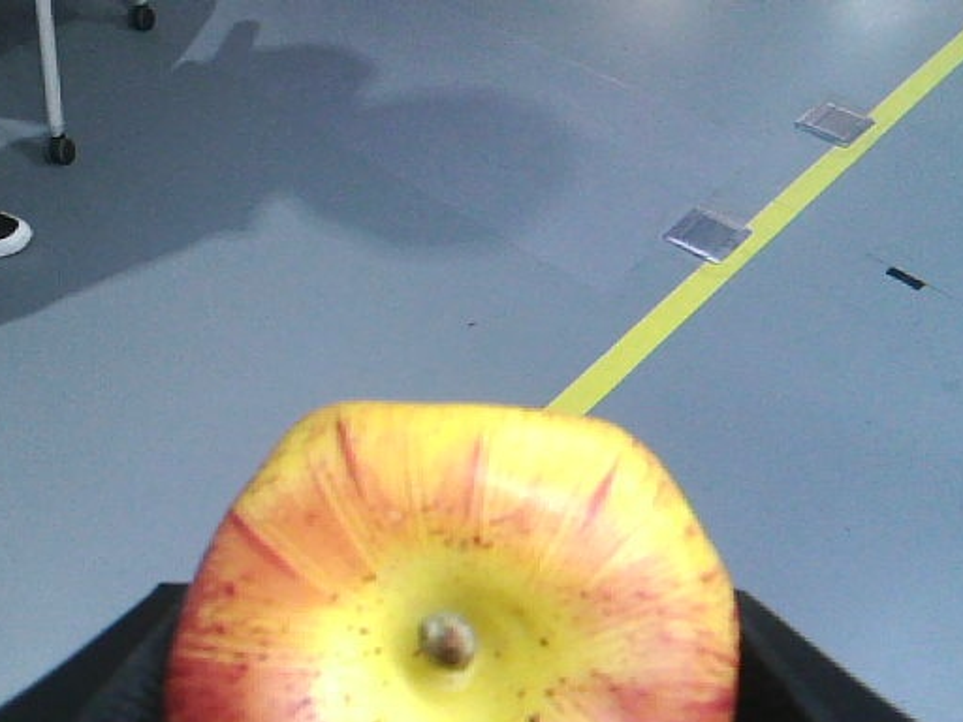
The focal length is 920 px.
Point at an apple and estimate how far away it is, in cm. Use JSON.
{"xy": [452, 668], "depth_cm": 10.1}
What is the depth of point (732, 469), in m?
1.403
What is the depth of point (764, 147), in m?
1.886
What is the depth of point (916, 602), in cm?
125.7
